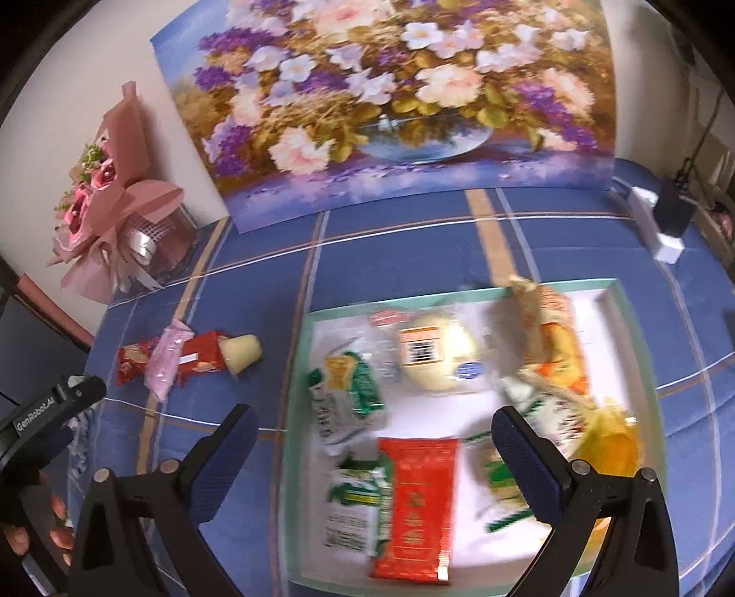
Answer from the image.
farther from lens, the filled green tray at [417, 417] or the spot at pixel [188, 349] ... the spot at pixel [188, 349]
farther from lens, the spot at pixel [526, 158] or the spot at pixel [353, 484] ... the spot at pixel [526, 158]
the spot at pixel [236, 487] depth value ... 21.1 centimeters
